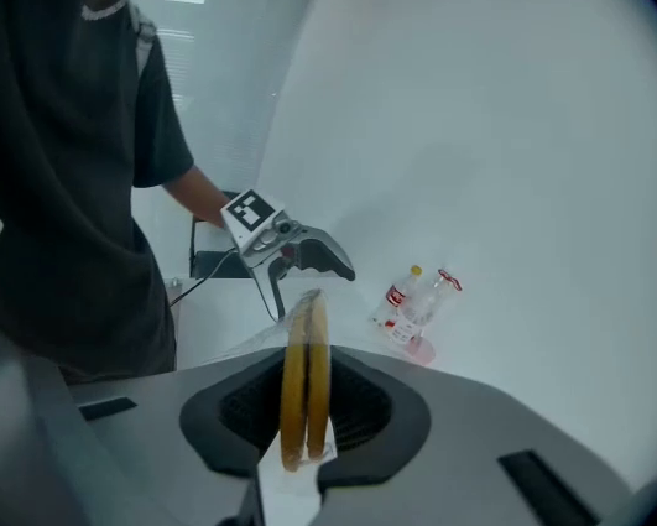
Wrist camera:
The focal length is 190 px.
Depth to the point at (334, 222), please. I need it in inches.
=> 32.1
Is it the point at (344, 287) or the point at (380, 240) that's closer to the camera?
=> point at (380, 240)
From the camera, how far is the point at (436, 314)? I need it in inches.
=> 18.2
Taking the point at (410, 175) as the reference, how far behind it is the point at (285, 90) in depth? I need it in inches.
=> 11.2
